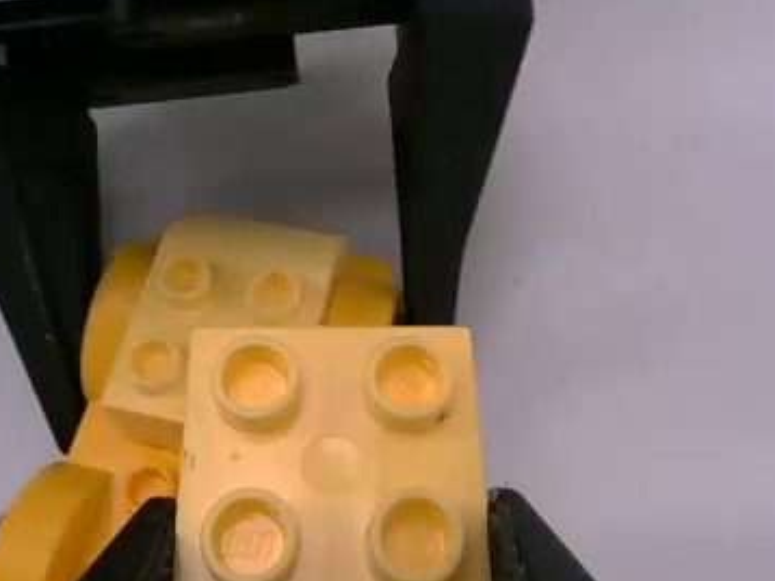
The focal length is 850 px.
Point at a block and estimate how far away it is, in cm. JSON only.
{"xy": [334, 566], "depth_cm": 8.5}
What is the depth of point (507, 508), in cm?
8.7
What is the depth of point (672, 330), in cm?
18.3
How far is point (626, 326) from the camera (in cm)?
18.5
